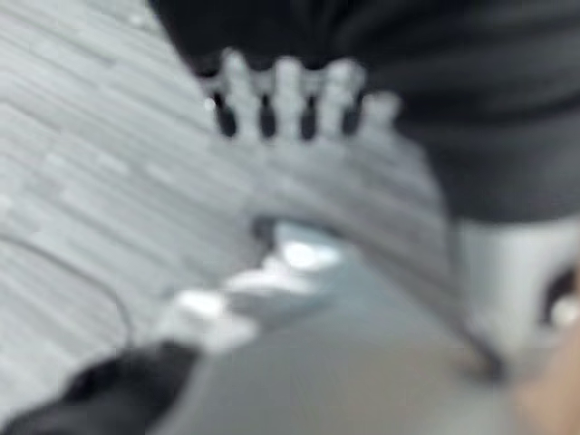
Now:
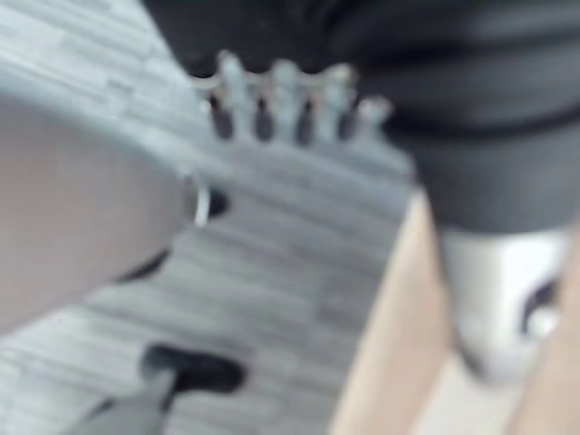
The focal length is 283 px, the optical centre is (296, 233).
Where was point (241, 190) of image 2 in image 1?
[350, 234]
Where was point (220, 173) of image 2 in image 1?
[335, 218]
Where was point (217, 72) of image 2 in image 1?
on the gripper
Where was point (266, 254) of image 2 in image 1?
hidden
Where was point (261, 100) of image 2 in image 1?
on the gripper
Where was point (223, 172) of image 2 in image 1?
[337, 217]
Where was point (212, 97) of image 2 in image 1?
on the gripper
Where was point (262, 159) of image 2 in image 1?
[372, 209]
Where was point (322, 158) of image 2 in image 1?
[426, 214]
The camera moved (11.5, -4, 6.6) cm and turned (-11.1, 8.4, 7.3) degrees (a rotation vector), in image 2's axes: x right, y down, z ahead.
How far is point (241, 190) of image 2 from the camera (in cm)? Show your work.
Same point in image 1: (350, 234)
Lens distortion: small
Without the rotation = (350, 234) rotated by (11.1, -8.4, -7.3) degrees = (305, 175)
Shift in x = 305 - 241 = 64 px
Pixels from centre = 305 - 296 = 9 px
Depth = (focal length * move right - pixels from centre * move ahead) / shift = (283 * 11.5 - 9 * 6.6) / 64 = (3254.5 - 59.4) / 64 = 3195.1 / 64 = 49.9 cm
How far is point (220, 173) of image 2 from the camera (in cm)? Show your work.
Same point in image 1: (335, 218)
Lens distortion: small
Without the rotation = (335, 218) rotated by (11.1, -8.4, -7.3) degrees = (288, 160)
Shift in x = 288 - 220 = 68 px
Pixels from centre = 288 - 296 = -8 px
Depth = (focal length * move right - pixels from centre * move ahead) / shift = (283 * 11.5 - (-8) * 6.6) / 68 = (3254.5 - (-52.8)) / 68 = 3307.3 / 68 = 48.6 cm
